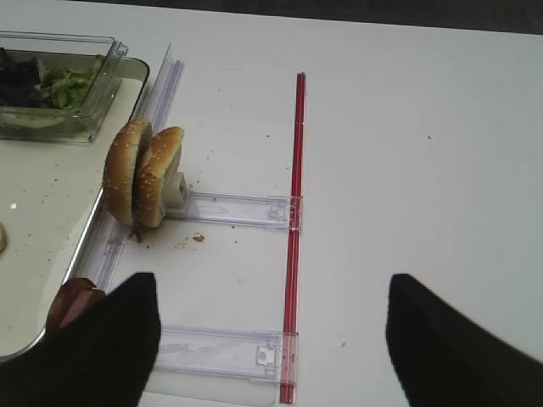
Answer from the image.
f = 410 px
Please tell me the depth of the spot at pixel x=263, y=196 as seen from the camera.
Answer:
42.5 cm
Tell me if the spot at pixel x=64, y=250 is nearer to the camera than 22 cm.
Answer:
No
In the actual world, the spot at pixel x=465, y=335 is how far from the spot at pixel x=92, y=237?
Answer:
36.0 cm
